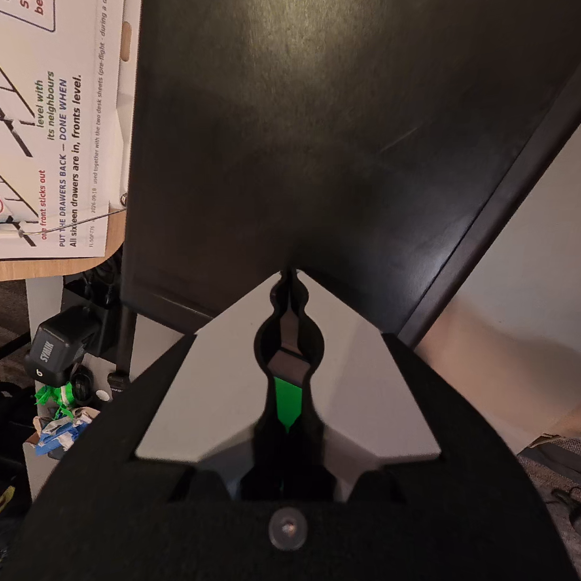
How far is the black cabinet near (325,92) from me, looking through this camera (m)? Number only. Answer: 0.119
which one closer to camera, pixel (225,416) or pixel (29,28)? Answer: pixel (225,416)
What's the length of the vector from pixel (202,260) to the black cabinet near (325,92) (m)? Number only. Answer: 0.090
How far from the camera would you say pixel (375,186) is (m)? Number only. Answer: 0.128
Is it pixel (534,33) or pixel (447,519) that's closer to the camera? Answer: pixel (447,519)
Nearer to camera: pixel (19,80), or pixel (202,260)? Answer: pixel (202,260)
